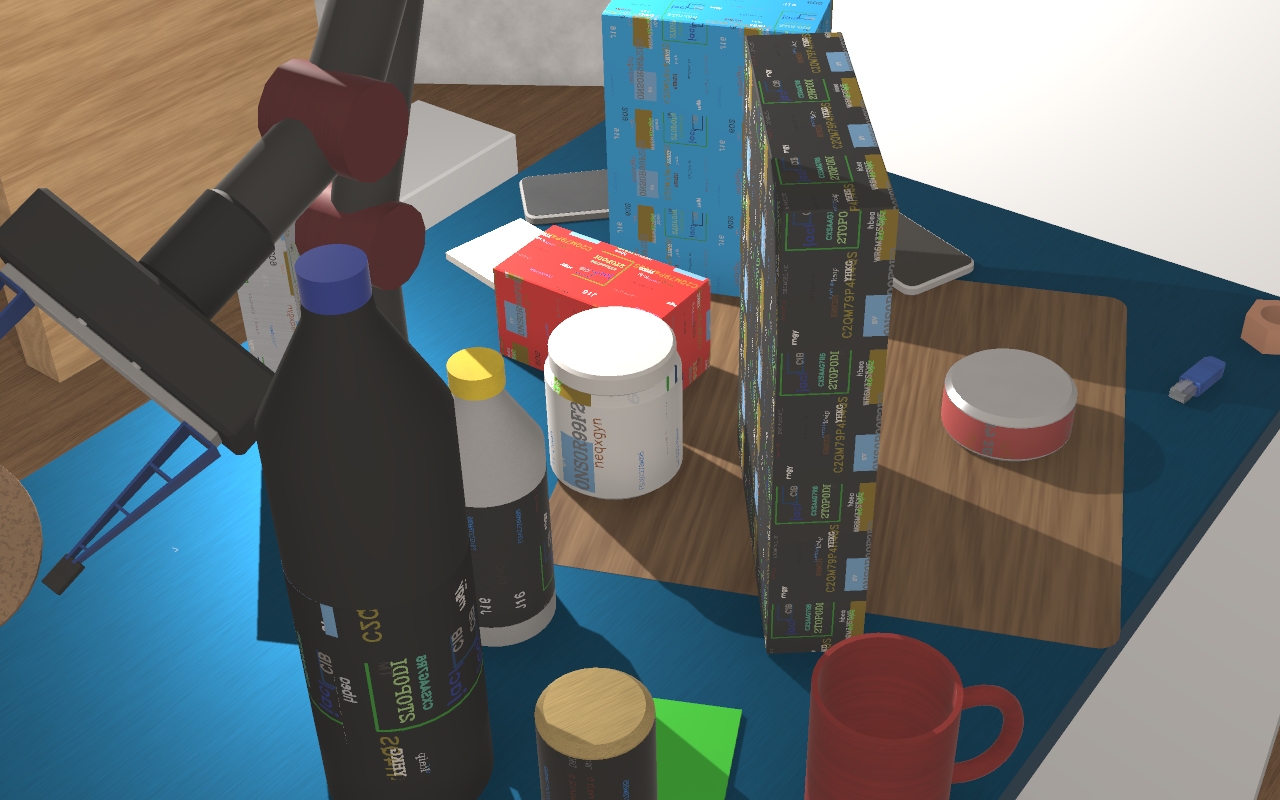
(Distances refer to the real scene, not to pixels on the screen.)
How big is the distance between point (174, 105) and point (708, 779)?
2.093 metres

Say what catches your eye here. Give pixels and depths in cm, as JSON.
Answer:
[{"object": "plug", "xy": [1198, 379], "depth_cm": 110.3}, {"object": "mug", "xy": [895, 706], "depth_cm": 82.9}]

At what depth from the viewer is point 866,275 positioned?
0.773m

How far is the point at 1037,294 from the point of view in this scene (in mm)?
1211

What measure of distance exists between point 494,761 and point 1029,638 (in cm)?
30.9

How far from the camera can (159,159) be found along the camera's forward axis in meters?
2.678

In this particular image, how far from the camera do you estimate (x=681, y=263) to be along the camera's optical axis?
121.2 centimetres

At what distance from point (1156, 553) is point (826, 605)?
22.4 cm

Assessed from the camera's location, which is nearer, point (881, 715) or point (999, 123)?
point (881, 715)

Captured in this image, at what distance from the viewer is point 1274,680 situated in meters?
1.607

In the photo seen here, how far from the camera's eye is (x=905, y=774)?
761 millimetres

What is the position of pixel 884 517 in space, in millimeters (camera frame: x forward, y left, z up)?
(1014, -151, -73)

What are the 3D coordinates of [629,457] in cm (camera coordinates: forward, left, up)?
(100.6, 0.6, -3.5)

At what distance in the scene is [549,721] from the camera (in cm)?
70.9

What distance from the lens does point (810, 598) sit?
89.7 cm

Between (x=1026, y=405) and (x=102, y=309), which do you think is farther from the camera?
(x=1026, y=405)

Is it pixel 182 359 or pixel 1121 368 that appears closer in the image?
pixel 182 359

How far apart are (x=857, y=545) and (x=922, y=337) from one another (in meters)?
0.330
